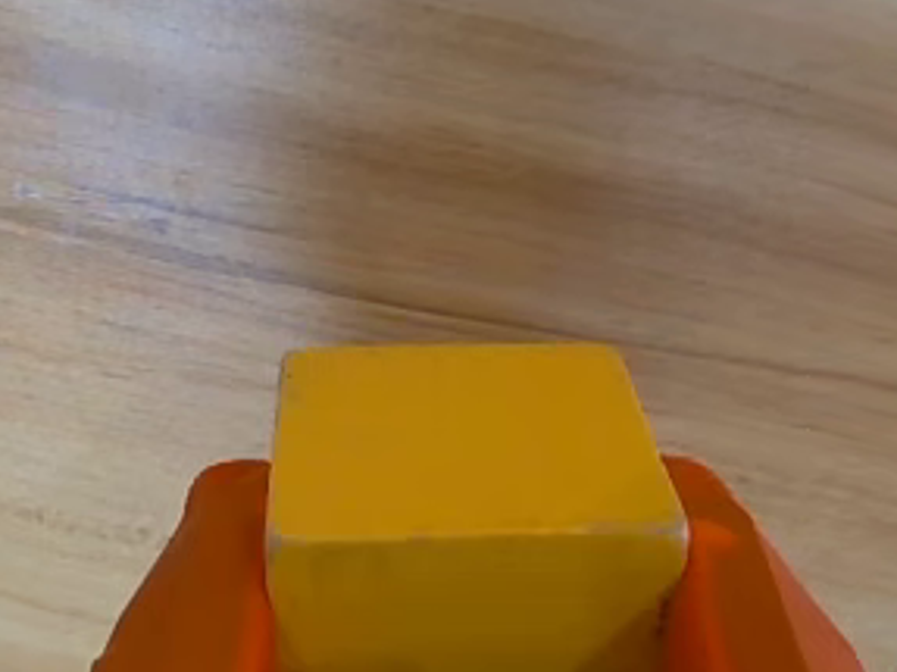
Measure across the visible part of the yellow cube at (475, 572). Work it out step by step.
Physical span ≈ 4.0 cm
Edges: (266, 584), (685, 561)
Apparent span = sqrt((685 - 266)^2 + (584 - 561)^2) = 420 px
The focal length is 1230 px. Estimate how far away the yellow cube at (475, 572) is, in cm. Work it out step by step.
Depth = focal length * physical span / apparent span = 1230 * 4.0 / 420 = 11.7 cm
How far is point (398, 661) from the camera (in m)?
0.122
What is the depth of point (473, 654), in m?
0.122
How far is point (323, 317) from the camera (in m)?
0.187
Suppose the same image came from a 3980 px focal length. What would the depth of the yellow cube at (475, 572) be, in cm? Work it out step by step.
Depth = focal length * physical span / apparent span = 3980 * 4.0 / 420 = 37.9 cm
